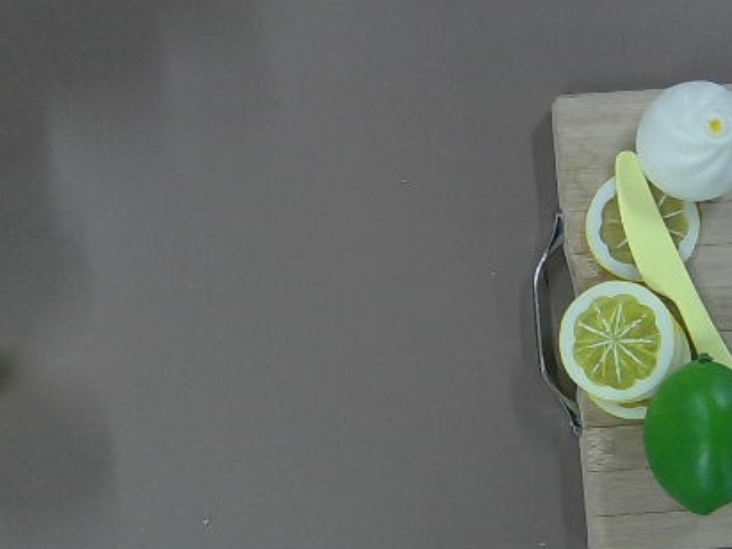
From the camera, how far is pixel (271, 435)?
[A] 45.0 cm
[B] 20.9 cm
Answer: [A]
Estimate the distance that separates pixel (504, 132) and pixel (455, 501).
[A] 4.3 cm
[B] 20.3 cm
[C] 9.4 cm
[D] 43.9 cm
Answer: [B]
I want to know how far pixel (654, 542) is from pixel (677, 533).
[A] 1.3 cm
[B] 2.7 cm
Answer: [A]
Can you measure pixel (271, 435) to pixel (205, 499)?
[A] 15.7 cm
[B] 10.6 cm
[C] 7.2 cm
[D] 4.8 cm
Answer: [D]
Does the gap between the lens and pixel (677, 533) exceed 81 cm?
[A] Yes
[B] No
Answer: [B]
